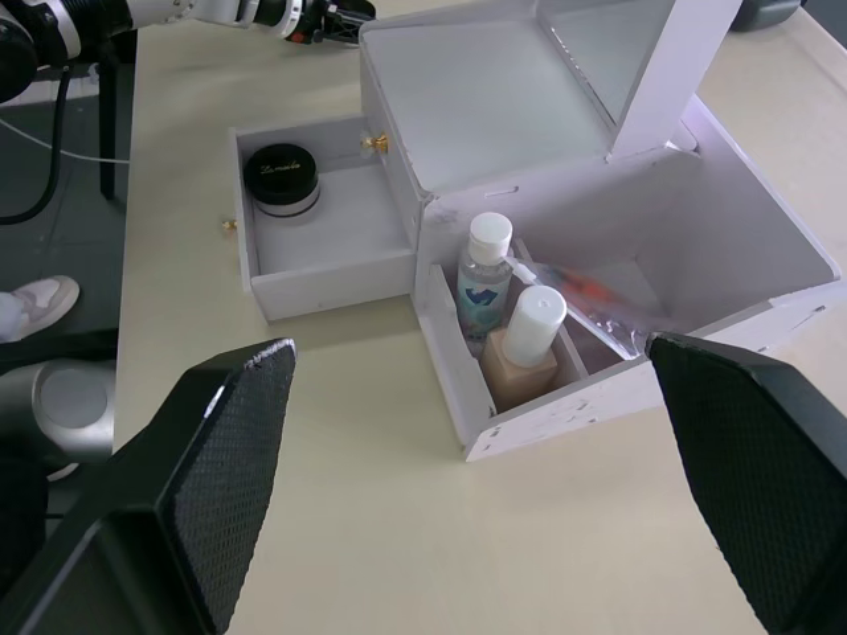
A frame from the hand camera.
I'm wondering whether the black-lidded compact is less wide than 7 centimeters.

yes

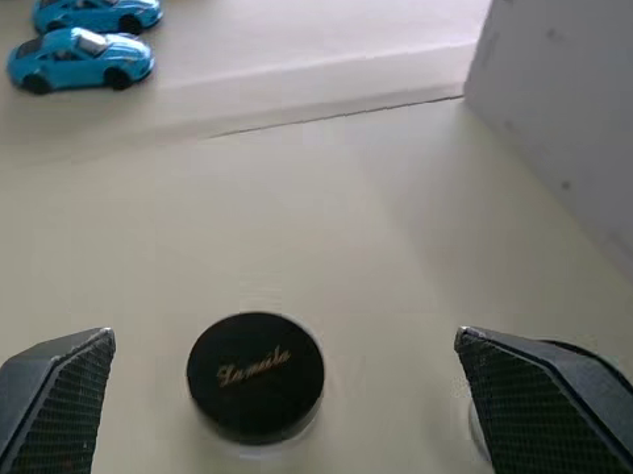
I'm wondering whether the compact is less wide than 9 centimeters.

yes

